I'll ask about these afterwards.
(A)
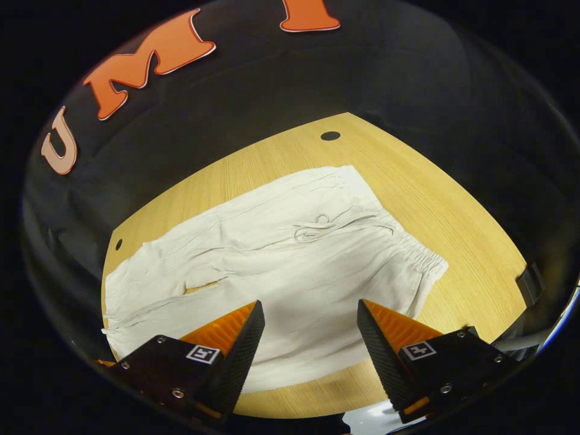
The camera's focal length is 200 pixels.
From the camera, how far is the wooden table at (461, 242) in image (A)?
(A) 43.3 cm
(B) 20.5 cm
B
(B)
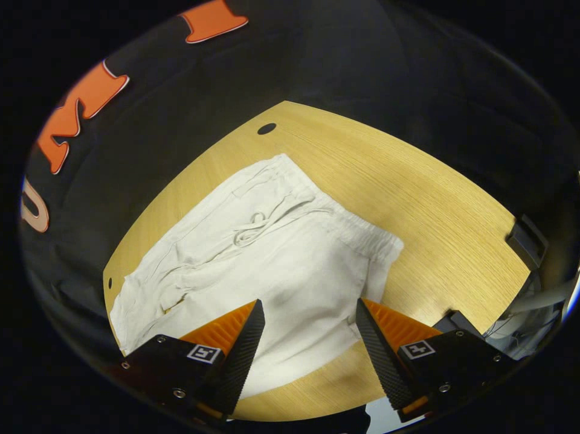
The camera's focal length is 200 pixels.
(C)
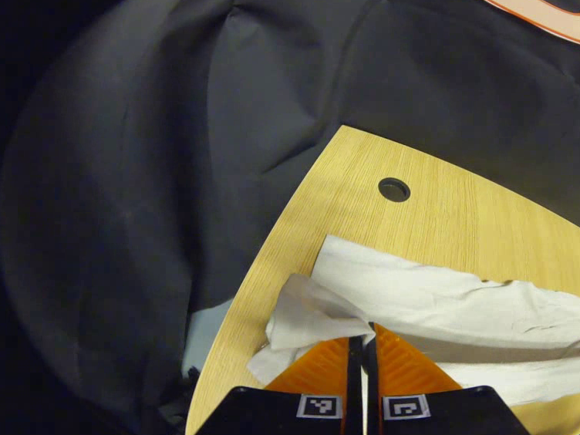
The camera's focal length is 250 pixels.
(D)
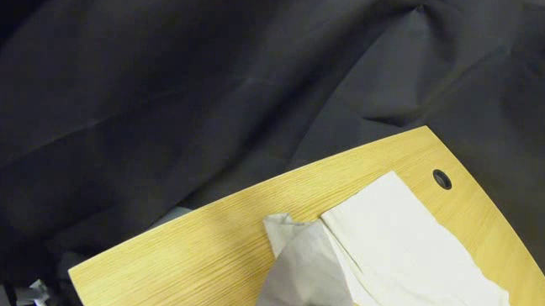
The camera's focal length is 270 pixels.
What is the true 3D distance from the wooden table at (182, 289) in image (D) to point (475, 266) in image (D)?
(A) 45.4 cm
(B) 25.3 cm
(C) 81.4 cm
A
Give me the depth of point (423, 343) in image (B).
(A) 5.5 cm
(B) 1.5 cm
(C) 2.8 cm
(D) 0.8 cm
A
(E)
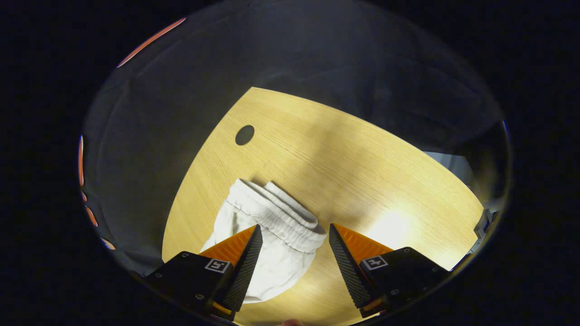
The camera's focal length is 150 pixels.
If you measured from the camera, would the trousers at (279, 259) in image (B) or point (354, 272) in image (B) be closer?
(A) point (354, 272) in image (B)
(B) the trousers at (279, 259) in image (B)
A
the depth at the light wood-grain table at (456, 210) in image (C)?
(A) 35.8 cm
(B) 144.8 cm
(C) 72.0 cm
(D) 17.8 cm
A
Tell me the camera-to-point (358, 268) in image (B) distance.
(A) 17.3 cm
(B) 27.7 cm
A
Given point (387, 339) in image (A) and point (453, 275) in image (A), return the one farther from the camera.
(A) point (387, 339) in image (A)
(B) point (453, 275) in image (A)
B
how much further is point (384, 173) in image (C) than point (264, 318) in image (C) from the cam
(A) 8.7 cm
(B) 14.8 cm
B
